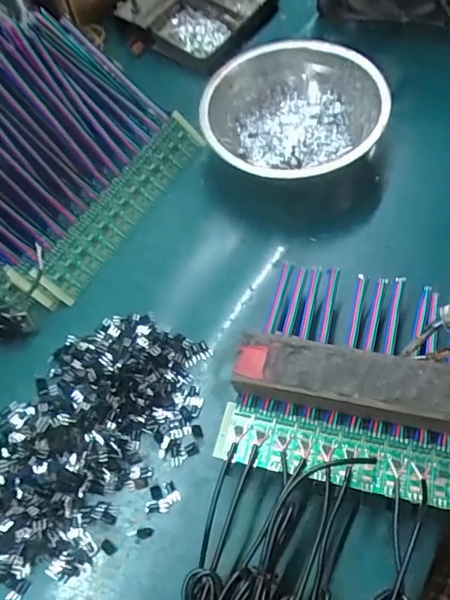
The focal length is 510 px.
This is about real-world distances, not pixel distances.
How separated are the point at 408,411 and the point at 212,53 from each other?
1.115 feet

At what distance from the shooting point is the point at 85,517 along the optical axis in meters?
0.274

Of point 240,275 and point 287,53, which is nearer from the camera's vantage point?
point 240,275

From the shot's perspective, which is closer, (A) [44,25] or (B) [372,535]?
(B) [372,535]

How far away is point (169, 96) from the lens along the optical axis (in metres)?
0.463

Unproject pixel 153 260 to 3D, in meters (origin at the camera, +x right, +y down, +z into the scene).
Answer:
(-0.048, -0.026, 0.355)

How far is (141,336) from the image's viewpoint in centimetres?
32.2

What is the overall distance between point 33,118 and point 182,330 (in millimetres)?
161

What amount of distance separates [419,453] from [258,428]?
8.5cm

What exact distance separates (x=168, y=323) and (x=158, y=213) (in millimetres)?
91

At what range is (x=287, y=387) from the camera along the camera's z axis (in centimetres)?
26.3

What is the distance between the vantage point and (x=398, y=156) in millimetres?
370

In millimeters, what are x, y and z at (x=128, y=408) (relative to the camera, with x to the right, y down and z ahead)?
(-57, 65, 300)

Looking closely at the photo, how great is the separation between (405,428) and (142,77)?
1.216 ft

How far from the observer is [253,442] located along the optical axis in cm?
26.8

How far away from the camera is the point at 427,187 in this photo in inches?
14.10

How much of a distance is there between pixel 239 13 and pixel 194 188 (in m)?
0.178

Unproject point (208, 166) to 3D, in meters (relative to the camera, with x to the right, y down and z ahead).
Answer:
(-0.012, -0.099, 0.400)

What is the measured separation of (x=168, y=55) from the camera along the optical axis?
1.483ft

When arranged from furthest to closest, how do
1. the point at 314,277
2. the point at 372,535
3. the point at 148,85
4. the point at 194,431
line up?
the point at 148,85 → the point at 314,277 → the point at 194,431 → the point at 372,535

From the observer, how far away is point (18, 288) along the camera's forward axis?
341 millimetres

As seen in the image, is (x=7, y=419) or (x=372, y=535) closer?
(x=372, y=535)

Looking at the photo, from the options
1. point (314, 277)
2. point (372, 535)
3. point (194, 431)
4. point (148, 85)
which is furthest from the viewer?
point (148, 85)
